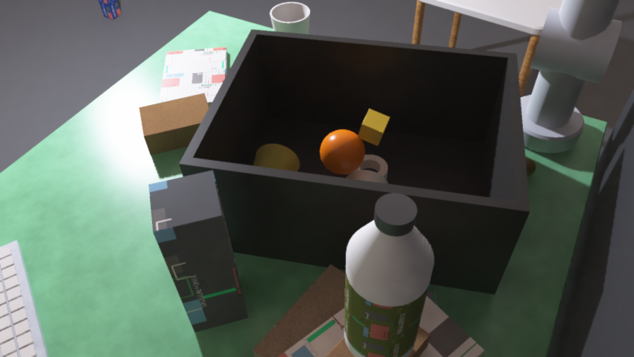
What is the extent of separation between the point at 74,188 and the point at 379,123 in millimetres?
491

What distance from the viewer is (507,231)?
1.947 feet

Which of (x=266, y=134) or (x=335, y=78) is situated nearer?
(x=335, y=78)

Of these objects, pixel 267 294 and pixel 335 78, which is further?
pixel 335 78

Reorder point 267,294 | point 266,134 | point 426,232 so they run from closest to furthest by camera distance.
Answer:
point 426,232 < point 267,294 < point 266,134

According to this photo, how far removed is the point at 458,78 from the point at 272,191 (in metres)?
0.357

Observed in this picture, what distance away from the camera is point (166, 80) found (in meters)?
1.004

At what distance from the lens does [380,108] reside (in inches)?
34.26

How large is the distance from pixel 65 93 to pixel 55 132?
4.447 ft

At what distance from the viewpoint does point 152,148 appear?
87.3cm

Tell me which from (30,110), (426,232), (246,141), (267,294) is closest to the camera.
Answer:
(426,232)

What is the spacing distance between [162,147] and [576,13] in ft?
2.145

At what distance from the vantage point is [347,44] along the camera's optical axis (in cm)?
79.6

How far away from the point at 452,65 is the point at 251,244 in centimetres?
39.4

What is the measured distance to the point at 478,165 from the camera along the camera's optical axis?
0.843 metres

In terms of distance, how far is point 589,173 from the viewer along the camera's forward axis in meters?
0.829

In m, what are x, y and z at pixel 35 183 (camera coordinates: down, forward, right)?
(0.009, 0.845, -0.451)

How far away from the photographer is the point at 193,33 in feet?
3.730

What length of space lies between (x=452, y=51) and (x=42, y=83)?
1.956 meters

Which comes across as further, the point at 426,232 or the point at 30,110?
the point at 30,110

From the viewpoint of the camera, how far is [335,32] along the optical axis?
239.2 cm

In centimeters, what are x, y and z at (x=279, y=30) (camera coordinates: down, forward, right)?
(-28.0, 99.6, -7.1)

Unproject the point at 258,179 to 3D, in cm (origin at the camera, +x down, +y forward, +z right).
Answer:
(0.1, 61.7, -6.8)
